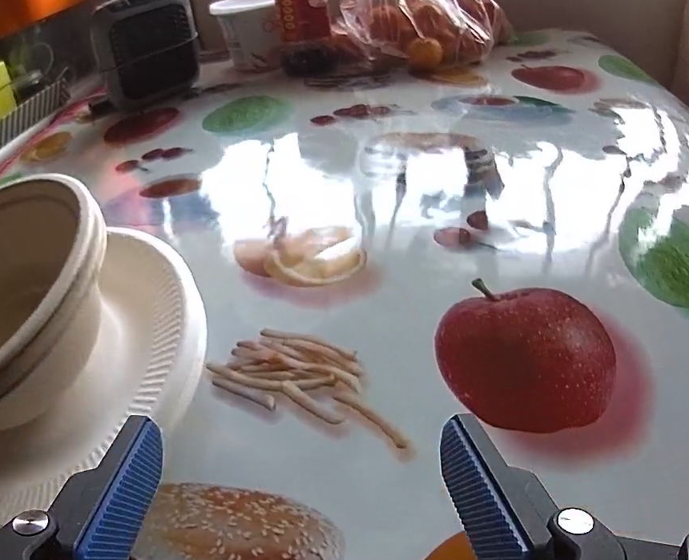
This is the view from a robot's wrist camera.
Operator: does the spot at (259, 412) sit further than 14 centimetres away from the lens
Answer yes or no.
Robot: yes
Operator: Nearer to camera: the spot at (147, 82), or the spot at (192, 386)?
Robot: That would be the spot at (192, 386).
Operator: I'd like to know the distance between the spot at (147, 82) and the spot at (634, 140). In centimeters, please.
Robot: approx 49.2 centimetres
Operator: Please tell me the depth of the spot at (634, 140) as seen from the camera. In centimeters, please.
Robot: Around 34.5 centimetres.
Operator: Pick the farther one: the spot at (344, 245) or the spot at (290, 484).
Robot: The spot at (344, 245) is further away.
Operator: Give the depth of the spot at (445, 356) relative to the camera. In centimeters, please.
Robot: Close to 20.7 centimetres.
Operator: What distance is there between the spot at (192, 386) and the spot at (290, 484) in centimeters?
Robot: Around 5.4 centimetres, point to point.
